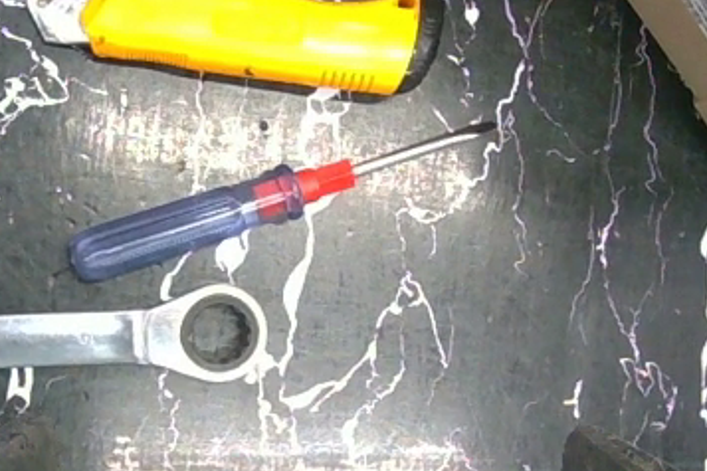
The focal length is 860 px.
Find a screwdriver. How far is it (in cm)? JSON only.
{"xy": [191, 222], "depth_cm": 29.2}
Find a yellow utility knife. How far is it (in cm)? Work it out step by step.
Pixel: (208, 28)
Edge pixels: (37, 23), (438, 41)
Apparent size = √((438 - 37)² + (41 - 23)²) = 401 px
Real size ≈ 13.9 cm
Distance from the camera = focal length · real size / apparent size = 860 · 13.9 / 401 = 29.8 cm
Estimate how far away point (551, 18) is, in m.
0.34
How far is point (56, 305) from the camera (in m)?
0.30
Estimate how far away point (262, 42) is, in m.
0.29
